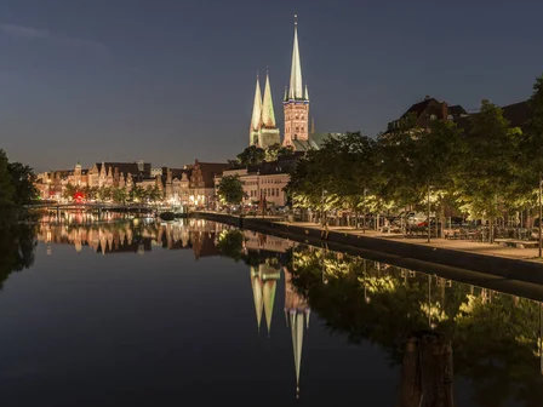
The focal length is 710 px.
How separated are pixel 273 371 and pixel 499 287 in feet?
54.7

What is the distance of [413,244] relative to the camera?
161ft

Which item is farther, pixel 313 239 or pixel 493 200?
pixel 313 239

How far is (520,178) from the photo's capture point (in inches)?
1573

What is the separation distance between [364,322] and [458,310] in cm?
392

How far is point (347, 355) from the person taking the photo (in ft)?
70.8

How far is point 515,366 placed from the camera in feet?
63.1

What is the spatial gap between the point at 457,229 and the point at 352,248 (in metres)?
8.67

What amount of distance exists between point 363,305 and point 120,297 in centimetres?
1235

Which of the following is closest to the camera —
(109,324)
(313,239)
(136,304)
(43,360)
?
(43,360)

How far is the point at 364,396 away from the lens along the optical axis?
17.3 meters

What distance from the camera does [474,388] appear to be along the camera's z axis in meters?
17.5

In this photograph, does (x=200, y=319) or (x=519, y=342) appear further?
(x=200, y=319)

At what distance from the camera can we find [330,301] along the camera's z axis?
31.9 m

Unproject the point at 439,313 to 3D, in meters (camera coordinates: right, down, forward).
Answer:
(6.44, 4.21, 27.07)

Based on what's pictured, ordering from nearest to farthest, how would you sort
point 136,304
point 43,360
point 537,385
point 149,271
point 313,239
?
point 537,385 → point 43,360 → point 136,304 → point 149,271 → point 313,239

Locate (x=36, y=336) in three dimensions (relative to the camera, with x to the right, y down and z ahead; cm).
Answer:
(-818, 464, 2535)

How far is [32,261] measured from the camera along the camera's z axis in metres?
54.2

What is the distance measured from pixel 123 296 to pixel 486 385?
71.9 ft

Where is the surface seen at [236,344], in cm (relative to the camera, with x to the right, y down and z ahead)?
(-113, 463, 2350)

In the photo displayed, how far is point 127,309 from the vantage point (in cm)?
3115

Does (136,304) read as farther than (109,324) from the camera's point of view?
Yes

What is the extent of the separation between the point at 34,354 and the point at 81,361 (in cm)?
202
